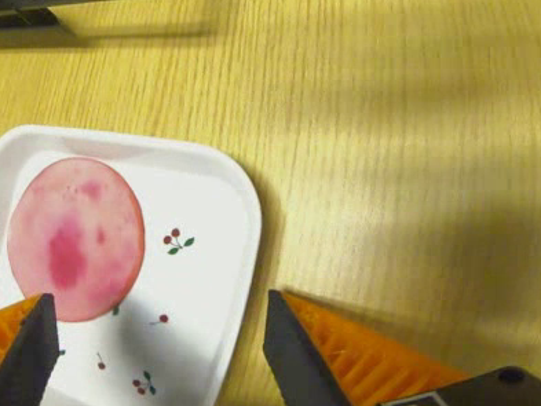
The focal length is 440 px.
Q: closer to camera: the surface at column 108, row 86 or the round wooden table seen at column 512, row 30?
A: Between the surface at column 108, row 86 and the round wooden table seen at column 512, row 30, the one more in the foreground is the round wooden table seen at column 512, row 30.
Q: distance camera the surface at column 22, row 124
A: From the viewpoint of this photo, the surface at column 22, row 124 is 21 cm away.
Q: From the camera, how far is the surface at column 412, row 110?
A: The surface at column 412, row 110 lies at roughly 16 cm from the camera.
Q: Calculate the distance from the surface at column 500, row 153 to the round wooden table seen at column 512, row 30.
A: The distance from the surface at column 500, row 153 to the round wooden table seen at column 512, row 30 is 6 cm.
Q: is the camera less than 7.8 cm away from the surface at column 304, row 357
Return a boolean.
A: False
